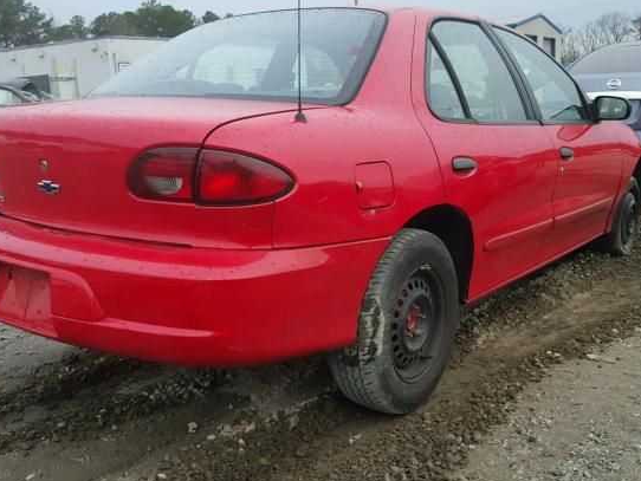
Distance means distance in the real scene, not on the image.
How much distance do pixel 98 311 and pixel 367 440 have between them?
1.06 m

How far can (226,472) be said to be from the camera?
2.20 m

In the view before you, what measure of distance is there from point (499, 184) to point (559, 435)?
1.04 meters

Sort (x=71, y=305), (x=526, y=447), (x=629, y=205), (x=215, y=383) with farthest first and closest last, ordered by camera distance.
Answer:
(x=629, y=205) → (x=215, y=383) → (x=526, y=447) → (x=71, y=305)

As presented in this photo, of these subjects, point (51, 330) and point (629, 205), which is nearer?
point (51, 330)

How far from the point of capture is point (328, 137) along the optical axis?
2089mm

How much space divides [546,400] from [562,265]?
2056 mm

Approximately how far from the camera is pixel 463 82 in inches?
115

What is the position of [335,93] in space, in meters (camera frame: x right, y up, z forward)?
(0.05, 0.53, 2.37)

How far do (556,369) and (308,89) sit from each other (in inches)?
66.3

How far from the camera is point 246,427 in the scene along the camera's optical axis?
2487mm

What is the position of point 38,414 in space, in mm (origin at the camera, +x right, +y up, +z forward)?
(-1117, -688, 2628)

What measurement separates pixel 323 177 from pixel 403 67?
30.3 inches

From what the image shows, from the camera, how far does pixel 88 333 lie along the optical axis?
2.01 meters

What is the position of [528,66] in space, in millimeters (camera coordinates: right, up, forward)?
(1114, 934, 3562)

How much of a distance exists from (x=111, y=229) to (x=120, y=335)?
0.33 metres

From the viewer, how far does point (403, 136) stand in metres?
2.36

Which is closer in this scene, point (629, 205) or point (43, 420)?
point (43, 420)

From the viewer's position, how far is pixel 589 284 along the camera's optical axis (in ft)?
13.8

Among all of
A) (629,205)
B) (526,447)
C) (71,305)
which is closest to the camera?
(71,305)

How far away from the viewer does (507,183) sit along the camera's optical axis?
2916 mm

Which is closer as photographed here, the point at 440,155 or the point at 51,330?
the point at 51,330

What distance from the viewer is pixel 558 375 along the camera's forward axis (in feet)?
9.68
